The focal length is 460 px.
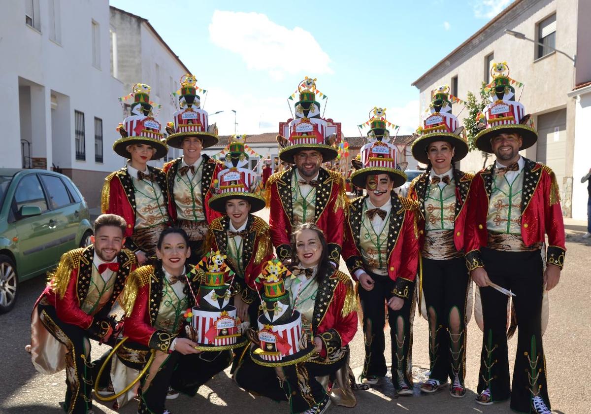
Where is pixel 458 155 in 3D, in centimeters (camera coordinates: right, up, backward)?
(139, 44, -396)

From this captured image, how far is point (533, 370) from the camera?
11.1 feet

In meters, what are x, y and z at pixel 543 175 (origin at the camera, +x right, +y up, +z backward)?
(1.85, 0.23, -3.45)

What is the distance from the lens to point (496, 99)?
369 centimetres

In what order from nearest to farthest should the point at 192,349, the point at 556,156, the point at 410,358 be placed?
the point at 192,349 < the point at 410,358 < the point at 556,156

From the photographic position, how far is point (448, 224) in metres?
3.69

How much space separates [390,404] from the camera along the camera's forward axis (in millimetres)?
3539

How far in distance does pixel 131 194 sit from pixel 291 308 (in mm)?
1859

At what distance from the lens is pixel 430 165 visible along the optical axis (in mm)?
3924

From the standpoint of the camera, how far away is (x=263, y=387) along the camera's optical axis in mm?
3439

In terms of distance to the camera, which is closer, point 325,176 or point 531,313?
point 531,313

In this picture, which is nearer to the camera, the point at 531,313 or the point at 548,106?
the point at 531,313

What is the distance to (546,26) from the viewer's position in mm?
15992

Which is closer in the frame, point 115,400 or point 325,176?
point 115,400

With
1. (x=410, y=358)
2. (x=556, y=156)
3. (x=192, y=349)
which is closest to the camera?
(x=192, y=349)

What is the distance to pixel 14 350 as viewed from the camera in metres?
4.43

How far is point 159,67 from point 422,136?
26.6 m

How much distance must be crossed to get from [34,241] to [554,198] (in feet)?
19.6

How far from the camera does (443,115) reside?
375 centimetres

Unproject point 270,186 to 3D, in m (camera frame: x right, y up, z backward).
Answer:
(-0.23, 0.19, -4.21)

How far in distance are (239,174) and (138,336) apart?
1.46 m

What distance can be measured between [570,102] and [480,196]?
43.8 ft

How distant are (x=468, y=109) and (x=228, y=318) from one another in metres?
16.3
